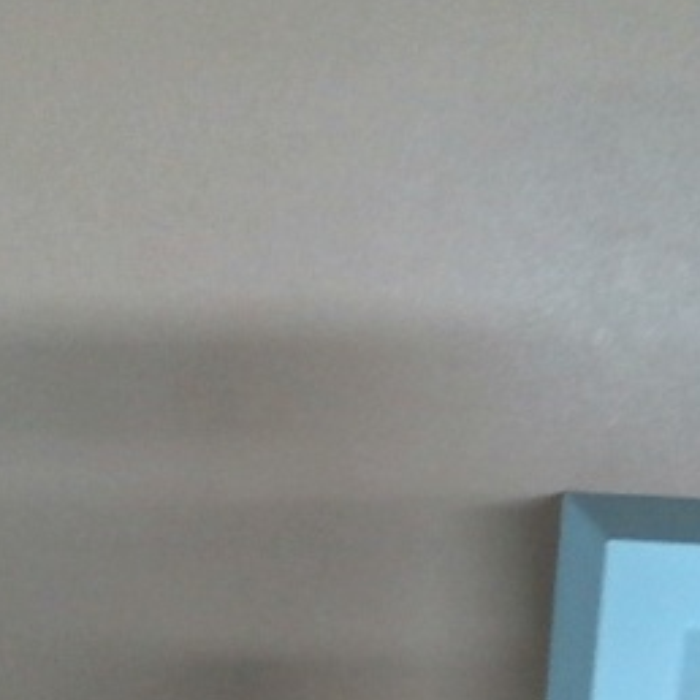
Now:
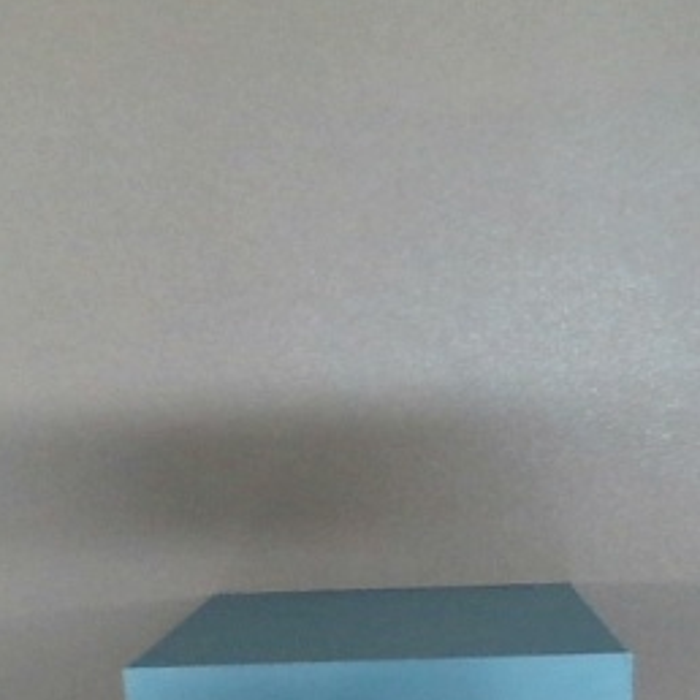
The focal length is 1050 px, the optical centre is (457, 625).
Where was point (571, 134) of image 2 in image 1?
out of view
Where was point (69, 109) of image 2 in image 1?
[505, 64]
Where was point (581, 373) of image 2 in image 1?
out of view
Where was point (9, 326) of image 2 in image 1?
[428, 246]
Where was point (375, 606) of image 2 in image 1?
out of view
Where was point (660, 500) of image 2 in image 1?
out of view
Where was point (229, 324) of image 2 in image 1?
[613, 262]
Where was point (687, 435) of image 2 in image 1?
out of view
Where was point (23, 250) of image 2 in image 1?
[449, 182]
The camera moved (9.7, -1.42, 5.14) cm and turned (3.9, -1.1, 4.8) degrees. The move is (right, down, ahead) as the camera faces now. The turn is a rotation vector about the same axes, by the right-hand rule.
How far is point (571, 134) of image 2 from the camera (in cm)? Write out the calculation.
Match in image 1: out of view, so can't triangulate
Depth ≈ 24.7 cm
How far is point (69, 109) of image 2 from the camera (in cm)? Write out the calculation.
Match in image 1: (505, 64)
Lens distortion: small
Corrected for the turn = (505, 64) rotated by (-3.9, 1.1, -4.8) degrees = (481, 150)
Disparity in x = 481 - 69 = 412 px
Pixels from centre = 481 - 457 = 24 px
Depth = (focal length * move right - pixels from centre * move ahead) / disparity = (1050 * 9.7 - 24 * 5.14) / 412 = (10185 - 123.36) / 412 = 10061.64 / 412 = 24.4 cm
